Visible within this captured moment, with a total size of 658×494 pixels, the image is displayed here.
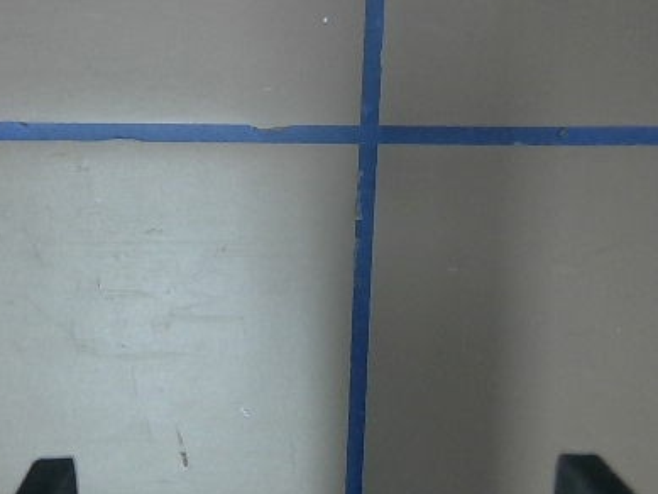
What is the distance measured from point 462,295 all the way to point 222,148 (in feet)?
0.517

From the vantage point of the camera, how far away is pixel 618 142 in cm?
44.0

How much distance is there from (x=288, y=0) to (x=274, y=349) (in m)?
0.192

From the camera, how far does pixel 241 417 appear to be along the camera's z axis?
46.4cm

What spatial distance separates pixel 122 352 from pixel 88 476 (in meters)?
0.084

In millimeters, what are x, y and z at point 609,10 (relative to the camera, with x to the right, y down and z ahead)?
(143, -121, 427)

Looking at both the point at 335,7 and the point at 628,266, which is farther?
the point at 628,266

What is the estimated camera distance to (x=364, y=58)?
42.7 cm

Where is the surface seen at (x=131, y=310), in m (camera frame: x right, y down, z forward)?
(-0.115, 0.037, 0.450)

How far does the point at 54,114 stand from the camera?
427 millimetres

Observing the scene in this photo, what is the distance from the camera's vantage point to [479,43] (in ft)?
1.405

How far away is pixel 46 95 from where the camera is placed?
16.75 inches

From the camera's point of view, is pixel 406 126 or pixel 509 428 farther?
pixel 509 428

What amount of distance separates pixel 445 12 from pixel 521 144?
8.1 cm

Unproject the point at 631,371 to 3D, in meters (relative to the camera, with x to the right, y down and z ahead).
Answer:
(0.172, 0.071, 0.465)

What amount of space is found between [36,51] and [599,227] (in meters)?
0.321

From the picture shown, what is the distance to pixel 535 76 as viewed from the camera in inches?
17.02

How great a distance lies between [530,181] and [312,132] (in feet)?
0.398

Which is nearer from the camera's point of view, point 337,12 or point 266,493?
point 337,12

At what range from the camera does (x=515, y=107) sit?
435 mm

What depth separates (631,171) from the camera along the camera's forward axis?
44.3cm
